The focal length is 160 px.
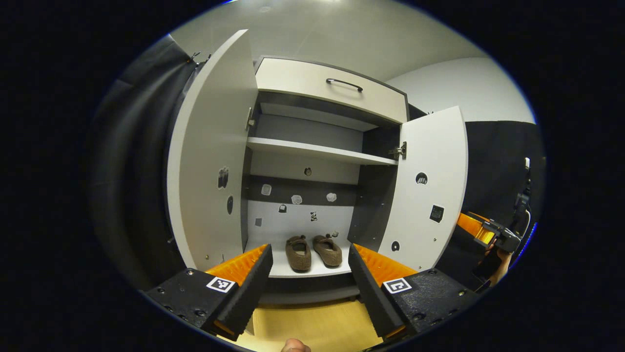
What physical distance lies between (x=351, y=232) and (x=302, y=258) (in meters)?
0.36

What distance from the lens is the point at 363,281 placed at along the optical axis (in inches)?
3.33

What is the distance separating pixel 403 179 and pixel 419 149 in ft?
0.38

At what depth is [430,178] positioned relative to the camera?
1.034ft

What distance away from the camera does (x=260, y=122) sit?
570 mm

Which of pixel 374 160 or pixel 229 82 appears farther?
pixel 374 160

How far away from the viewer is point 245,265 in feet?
0.32

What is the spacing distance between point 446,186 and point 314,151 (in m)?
0.35

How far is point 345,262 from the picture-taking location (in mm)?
482

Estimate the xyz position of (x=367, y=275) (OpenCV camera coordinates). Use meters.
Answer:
(0.038, 0.076, 0.082)

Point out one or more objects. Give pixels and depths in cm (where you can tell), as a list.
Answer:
- open shoe cabinet (313, 154)
- wooden floor (313, 327)
- dark handle (359, 88): 37.7 cm

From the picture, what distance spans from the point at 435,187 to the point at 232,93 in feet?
1.54

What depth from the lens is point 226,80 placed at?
0.456ft

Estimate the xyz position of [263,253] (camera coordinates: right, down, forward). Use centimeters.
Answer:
(-4.3, 7.7, 12.1)

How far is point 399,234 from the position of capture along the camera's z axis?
39.3cm

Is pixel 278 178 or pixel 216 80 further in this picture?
pixel 278 178

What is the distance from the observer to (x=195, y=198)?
12.8 centimetres

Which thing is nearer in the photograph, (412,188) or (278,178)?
(412,188)
